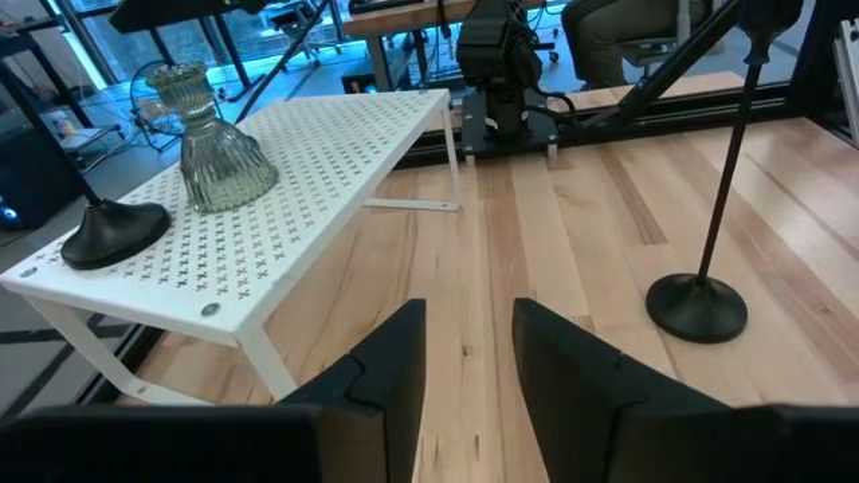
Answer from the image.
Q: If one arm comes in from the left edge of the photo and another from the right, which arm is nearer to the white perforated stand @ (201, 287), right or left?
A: left
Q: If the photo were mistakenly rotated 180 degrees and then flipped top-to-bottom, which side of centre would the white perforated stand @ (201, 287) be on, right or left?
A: right
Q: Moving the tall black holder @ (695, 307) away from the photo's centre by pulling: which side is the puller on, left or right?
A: right
